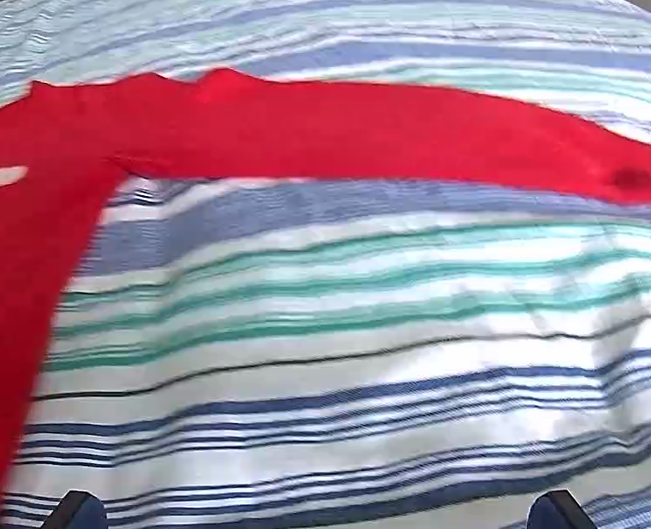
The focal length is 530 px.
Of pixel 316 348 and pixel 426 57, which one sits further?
pixel 426 57

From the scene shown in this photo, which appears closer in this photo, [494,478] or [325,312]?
[494,478]

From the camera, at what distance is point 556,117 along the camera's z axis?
12.38 inches

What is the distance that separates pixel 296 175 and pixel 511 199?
113 millimetres

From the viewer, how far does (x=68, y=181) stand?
0.998 ft

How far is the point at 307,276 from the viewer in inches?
8.60

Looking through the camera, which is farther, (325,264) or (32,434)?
(325,264)

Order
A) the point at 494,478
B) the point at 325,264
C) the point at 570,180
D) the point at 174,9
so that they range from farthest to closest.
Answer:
the point at 174,9, the point at 570,180, the point at 325,264, the point at 494,478

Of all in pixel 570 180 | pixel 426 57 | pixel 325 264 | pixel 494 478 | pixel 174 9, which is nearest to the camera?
pixel 494 478

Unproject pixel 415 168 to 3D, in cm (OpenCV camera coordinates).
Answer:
(4.8, -5.2, 27.8)

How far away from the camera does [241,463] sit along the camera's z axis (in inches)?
6.07

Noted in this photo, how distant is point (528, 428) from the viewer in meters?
0.157

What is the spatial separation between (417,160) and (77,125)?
261mm

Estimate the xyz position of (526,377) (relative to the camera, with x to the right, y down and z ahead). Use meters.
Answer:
(0.071, 0.038, 0.173)

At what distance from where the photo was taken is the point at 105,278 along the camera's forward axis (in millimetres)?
237

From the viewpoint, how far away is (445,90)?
1.114 ft

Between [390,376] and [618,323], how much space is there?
0.098 metres

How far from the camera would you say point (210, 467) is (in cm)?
15.3

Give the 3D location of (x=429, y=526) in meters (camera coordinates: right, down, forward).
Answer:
(0.030, 0.073, 0.133)

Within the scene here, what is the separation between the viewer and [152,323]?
20.7 cm

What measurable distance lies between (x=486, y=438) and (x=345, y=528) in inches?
2.11

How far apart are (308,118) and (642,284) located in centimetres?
21.5

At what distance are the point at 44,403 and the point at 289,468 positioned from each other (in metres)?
0.101
